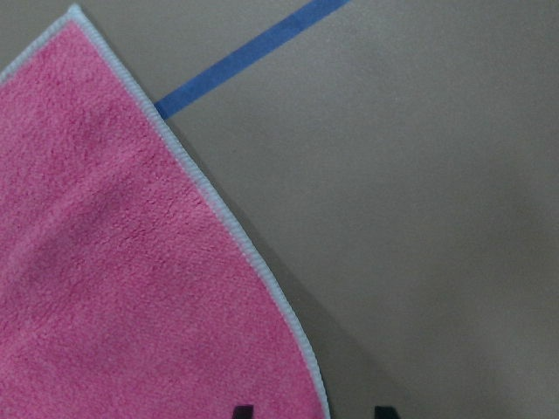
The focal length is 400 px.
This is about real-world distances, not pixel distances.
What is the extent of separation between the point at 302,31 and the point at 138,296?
146 mm

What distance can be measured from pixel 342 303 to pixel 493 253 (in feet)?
0.217

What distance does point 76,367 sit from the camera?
196 mm

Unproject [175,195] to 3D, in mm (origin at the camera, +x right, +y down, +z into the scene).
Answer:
(-50, -6, 192)

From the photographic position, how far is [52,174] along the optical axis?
0.200 m

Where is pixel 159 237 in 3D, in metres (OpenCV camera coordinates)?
(-0.057, 0.014, 0.191)

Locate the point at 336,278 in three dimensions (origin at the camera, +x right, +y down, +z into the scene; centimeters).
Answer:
(2.5, 3.1, 17.9)

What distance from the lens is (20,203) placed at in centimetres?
20.3

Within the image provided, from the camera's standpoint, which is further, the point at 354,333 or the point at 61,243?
the point at 61,243

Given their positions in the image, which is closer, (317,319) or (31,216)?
(317,319)

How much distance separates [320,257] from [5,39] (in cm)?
20.6

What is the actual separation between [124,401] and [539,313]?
0.187m

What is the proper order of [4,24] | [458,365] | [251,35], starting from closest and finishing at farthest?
[458,365]
[251,35]
[4,24]

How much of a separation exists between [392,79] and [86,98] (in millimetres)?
149

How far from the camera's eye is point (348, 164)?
7.08 inches

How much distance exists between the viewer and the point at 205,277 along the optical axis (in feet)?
0.614

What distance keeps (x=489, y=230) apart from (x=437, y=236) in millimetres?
21

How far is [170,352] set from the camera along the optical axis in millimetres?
188

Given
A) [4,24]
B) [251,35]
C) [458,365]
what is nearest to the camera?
[458,365]

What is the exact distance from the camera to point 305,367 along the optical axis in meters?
0.176

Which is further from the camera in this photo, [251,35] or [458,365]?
[251,35]

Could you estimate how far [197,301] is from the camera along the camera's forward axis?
18.7 cm

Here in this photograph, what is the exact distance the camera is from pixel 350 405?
6.91 inches
